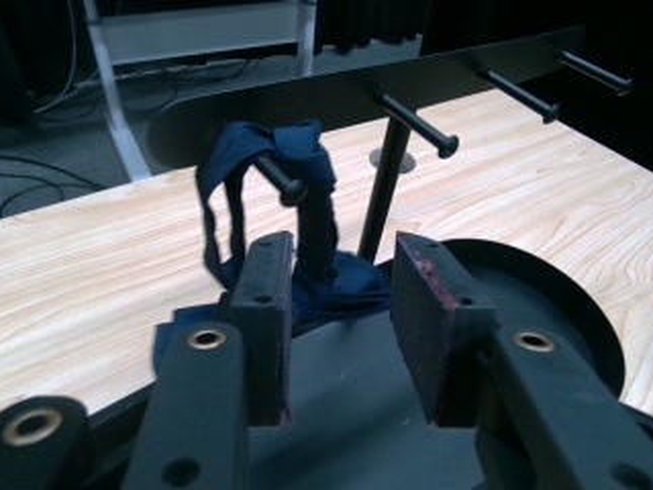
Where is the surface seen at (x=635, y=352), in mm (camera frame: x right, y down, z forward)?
(223, 78, 332)

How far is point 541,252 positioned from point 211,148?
34.1 centimetres

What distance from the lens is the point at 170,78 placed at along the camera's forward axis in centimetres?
184.4

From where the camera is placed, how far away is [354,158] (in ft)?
1.545

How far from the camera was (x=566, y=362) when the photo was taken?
0.066 m

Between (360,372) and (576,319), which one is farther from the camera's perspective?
(576,319)

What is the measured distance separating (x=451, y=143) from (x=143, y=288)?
10.06 inches

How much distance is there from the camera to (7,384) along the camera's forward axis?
0.859 feet

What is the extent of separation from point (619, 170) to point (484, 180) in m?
0.163

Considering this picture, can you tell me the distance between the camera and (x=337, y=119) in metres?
0.172

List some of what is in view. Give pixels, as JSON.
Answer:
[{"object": "dark blue cloth strap", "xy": [317, 194]}]

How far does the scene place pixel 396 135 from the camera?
21.3 centimetres

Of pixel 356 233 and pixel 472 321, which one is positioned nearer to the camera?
pixel 472 321

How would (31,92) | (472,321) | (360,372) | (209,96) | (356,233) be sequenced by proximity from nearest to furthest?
(472,321)
(209,96)
(360,372)
(356,233)
(31,92)

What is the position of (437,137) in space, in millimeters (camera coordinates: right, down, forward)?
(39, -37, 157)

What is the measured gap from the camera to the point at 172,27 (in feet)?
4.600

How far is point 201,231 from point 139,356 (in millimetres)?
122

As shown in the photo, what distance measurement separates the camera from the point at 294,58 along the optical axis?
207.3 cm
